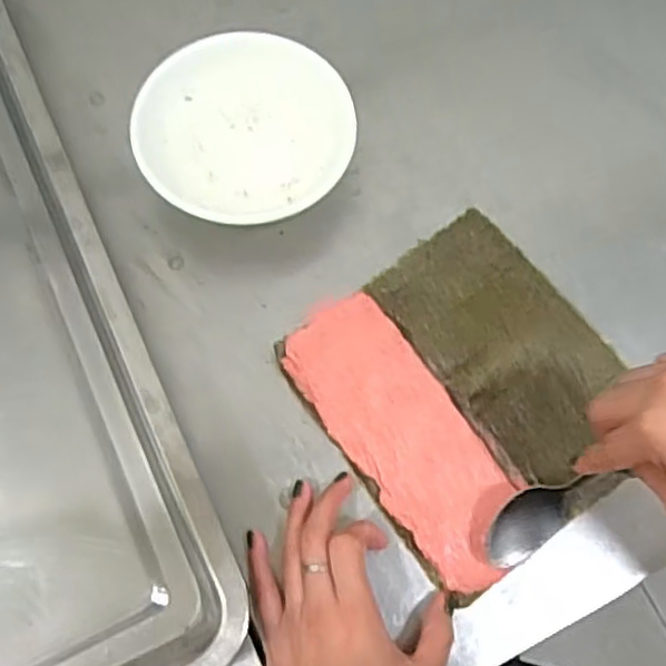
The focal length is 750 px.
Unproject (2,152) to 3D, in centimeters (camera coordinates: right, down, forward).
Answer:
(-23.5, -12.9, 53.5)

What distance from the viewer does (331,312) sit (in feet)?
1.63

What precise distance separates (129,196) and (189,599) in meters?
0.28

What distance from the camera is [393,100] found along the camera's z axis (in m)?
0.56

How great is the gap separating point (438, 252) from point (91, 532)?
11.30 inches

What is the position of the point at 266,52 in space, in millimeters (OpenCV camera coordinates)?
(-46, -193, 514)

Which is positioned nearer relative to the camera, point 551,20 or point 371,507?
point 371,507

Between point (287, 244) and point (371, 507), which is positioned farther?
point (287, 244)

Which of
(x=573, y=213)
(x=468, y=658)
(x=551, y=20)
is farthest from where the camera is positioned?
(x=551, y=20)

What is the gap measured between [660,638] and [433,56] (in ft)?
3.27

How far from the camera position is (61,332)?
486 millimetres

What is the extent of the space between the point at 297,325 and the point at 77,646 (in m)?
0.23

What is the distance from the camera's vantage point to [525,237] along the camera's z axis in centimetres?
52.1

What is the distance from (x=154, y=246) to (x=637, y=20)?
1.369ft

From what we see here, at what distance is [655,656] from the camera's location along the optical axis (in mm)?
1145

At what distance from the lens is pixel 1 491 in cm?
46.0

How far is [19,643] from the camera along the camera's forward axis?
0.43 meters

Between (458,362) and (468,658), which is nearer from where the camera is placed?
(468,658)

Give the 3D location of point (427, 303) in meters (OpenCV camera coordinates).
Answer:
(0.063, -0.020, 0.501)

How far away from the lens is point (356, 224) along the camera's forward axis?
521 mm

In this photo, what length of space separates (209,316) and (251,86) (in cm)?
16.5

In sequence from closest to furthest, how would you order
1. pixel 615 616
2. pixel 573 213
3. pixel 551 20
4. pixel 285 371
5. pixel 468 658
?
pixel 468 658 → pixel 285 371 → pixel 573 213 → pixel 551 20 → pixel 615 616

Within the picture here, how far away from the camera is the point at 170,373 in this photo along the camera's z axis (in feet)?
1.57
